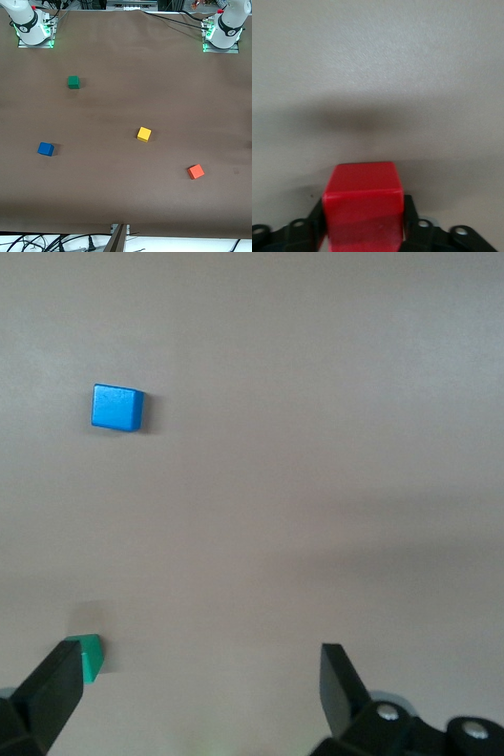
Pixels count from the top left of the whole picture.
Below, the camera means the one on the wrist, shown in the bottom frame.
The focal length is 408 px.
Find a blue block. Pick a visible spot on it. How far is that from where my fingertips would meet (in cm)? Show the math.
Where the fingertips would meet: at (205, 653), depth ≈ 16.4 cm
Blue block: at (116, 409), depth ≈ 48.0 cm
Ahead = object depth − fingertip depth = 48.0 − 16.4 = 31.6 cm
Right of the fingertips ≈ -12.6 cm
Down from the fingertips ≈ -17.4 cm
Total distance = √(ahead² + right² + down²) = √(31.6² + (-12.6)² + (-17.4)²) = 38.2 cm
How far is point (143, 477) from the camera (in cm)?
54.7
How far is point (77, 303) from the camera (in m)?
0.498
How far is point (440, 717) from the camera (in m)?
0.637
